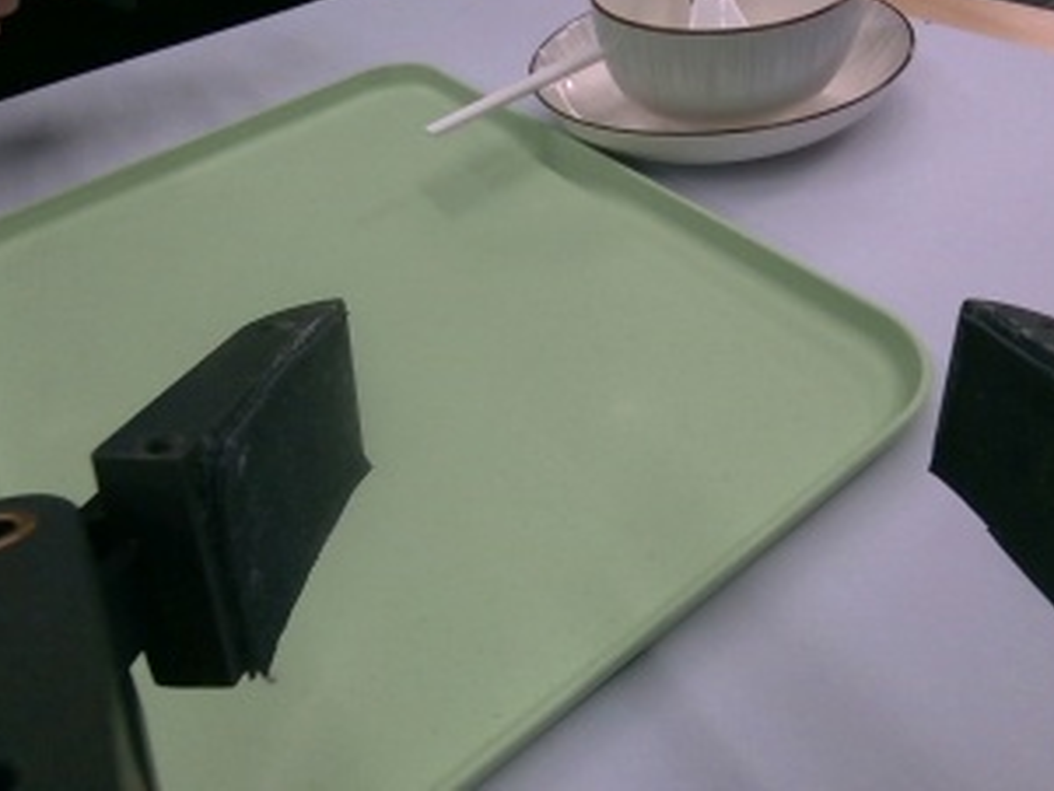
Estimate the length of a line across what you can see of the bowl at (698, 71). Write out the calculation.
Real span ≈ 10.1 cm
Edges: (597, 35), (852, 35)
Span in pixels = 852 - 597 = 255 px
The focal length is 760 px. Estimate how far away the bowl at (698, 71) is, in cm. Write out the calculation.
Distance from the camera = focal length · real span / span in pixels = 760 · 10.1 / 255 = 30.1 cm
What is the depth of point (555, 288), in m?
0.291
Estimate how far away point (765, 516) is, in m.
0.207
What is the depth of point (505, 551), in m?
0.211
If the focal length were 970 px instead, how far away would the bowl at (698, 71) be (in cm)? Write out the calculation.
Distance from the camera = focal length · real span / span in pixels = 970 · 10.1 / 255 = 38.4 cm
